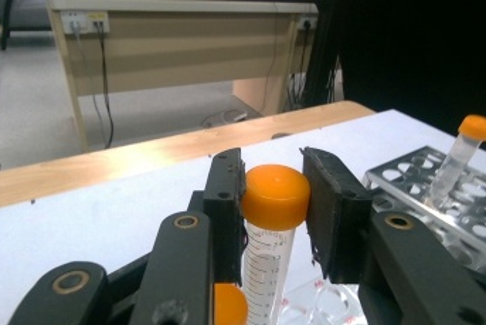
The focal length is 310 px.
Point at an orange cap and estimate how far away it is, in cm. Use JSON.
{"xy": [478, 127], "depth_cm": 23.4}
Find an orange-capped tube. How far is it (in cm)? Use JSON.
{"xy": [275, 200], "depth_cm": 9.0}
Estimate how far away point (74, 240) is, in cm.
26.9
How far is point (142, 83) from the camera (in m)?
1.461
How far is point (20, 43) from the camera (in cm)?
326.4
